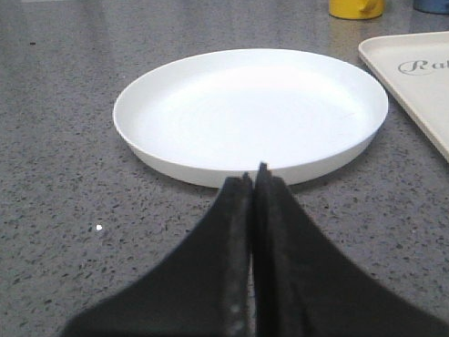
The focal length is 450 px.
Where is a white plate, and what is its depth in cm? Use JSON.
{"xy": [209, 116], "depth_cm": 32.9}
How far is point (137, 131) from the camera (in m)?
0.300
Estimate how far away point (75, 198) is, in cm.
24.7
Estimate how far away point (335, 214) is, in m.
0.227
